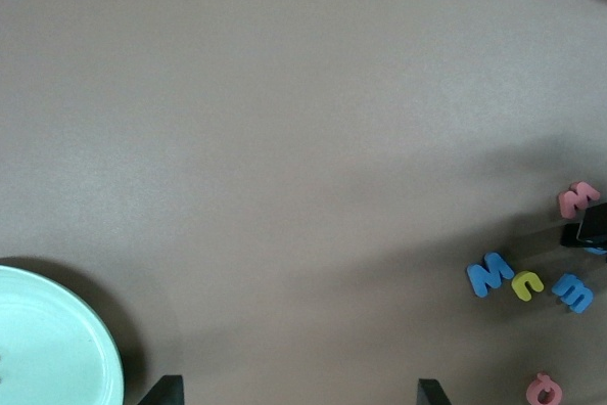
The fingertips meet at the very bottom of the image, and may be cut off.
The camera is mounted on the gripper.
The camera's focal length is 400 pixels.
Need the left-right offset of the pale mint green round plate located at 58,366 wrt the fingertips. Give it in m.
0.223 metres to the left, roughly.

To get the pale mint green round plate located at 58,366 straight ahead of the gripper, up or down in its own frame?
Shift down.

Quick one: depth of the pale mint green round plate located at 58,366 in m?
Somewhere near 0.341 metres.

